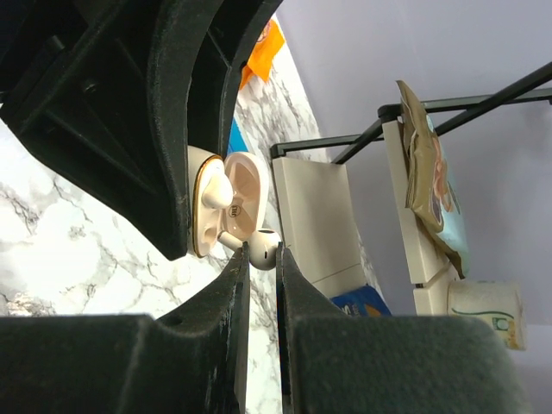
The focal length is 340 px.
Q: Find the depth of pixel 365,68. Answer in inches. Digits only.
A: 27.0
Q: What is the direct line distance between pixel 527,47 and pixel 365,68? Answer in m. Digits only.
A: 0.269
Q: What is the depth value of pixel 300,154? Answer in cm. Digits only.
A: 69.4
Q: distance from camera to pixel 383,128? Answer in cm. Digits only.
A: 48.2
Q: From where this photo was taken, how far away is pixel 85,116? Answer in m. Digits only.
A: 0.119
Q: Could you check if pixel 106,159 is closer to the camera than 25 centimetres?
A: yes
